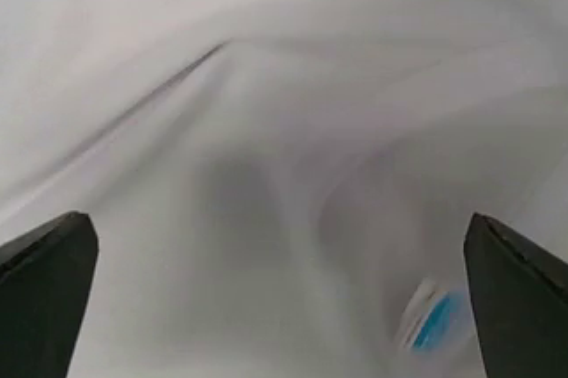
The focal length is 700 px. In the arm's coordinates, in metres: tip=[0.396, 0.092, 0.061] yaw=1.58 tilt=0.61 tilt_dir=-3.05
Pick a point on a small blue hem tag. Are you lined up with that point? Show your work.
Small blue hem tag: pixel (436, 322)
Spot straight below the gripper: (295, 168)
Offset right in the image ≈ 0.042 m
Offset up in the image ≈ -0.047 m
Image right, in the arm's axes = (cos(yaw), sin(yaw)) = (cos(1.58), sin(1.58)) = (-0.009, 1.000)
Image up, in the arm's axes = (-sin(yaw), cos(yaw)) = (-1.000, -0.009)
Move = offset right × image right + offset up × image up = 0.042 × (-0.009, 1.000) + (-0.047) × (-1.000, -0.009) = (0.047, 0.042) m
Target = tip + move = (0.396, 0.092) + (0.047, 0.042) = (0.443, 0.134) m
Distance to move = √(0.047² + 0.042²) = 0.063 m
Lined up (within 0.02 m)? 0.063 ≥ 0.02, so no
